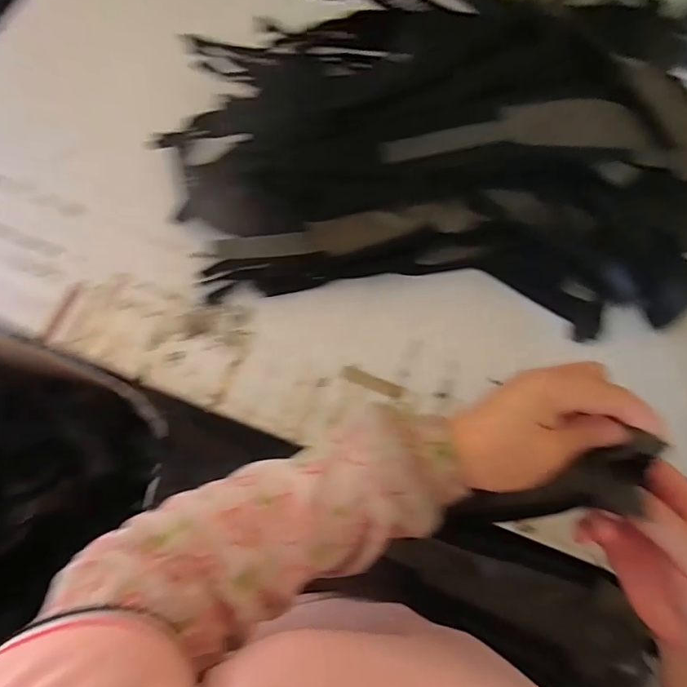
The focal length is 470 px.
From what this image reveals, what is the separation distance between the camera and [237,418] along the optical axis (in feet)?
1.52

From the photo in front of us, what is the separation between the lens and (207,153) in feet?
1.70

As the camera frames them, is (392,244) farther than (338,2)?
No

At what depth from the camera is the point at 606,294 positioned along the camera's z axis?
50.0cm

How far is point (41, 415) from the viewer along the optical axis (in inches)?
35.94

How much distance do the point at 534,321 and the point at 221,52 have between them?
46.0 cm

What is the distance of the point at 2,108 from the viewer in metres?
0.61

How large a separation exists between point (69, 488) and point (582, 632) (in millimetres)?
892

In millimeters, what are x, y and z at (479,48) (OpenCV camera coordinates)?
(154, -332, 541)

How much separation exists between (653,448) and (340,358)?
289 mm

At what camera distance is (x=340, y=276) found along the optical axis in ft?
1.65

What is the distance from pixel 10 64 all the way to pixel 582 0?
2.412 feet

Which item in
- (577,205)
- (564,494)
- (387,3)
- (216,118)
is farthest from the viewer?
(387,3)

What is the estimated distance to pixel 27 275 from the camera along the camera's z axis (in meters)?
0.50

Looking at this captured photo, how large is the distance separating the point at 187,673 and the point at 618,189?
52.2 cm

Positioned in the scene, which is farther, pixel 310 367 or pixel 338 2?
pixel 338 2

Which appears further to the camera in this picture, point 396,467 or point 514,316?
point 514,316

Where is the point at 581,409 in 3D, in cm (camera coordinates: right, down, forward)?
(14.2, 4.0, 27.9)

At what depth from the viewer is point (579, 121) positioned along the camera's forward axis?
0.47 metres

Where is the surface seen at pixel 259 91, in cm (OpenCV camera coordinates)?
(-9.4, -28.0, 53.1)

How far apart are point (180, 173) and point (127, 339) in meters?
0.19

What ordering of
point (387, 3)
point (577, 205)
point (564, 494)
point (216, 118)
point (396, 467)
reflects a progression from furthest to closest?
point (387, 3)
point (216, 118)
point (577, 205)
point (564, 494)
point (396, 467)

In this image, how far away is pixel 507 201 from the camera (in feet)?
1.60
